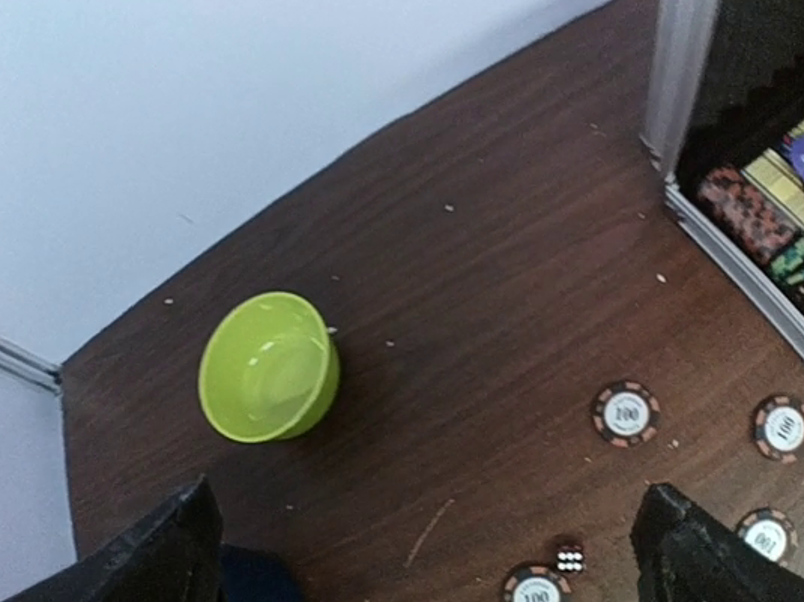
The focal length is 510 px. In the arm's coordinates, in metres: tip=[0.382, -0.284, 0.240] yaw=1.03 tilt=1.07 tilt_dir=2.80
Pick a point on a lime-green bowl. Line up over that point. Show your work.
Lime-green bowl: pixel (269, 359)
Spot straight below the gripper: (551, 548)
Offset right in the image: about -0.203 m
Offset up in the image: about 0.146 m
Image right, in the arm's axes = (cos(yaw), sin(yaw)) = (cos(1.03), sin(1.03)) = (0.515, 0.857)
Image up, in the arm's axes = (-sin(yaw), cos(yaw)) = (-0.857, 0.515)
Move = offset right * image right + offset up * image up = -0.203 * (0.515, 0.857) + 0.146 * (-0.857, 0.515) = (-0.230, -0.099) m
New position = tip + move = (0.382, -0.284) + (-0.230, -0.099) = (0.152, -0.383) m
Distance to move = sqrt((-0.230)^2 + (-0.099)^2) = 0.250 m
Lined up before the move (within 0.02 m)? 0.250 >= 0.02, so no
